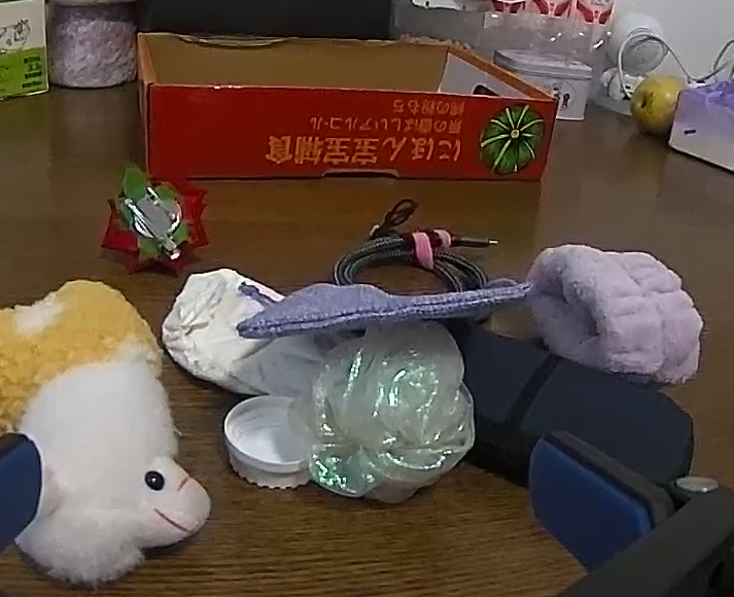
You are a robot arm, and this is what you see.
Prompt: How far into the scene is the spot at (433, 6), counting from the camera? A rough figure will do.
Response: 0.80 m, roughly.

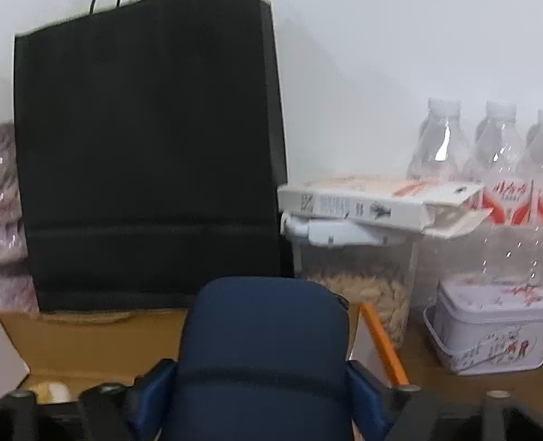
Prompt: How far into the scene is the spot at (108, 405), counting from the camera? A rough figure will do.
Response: 0.08 m, roughly.

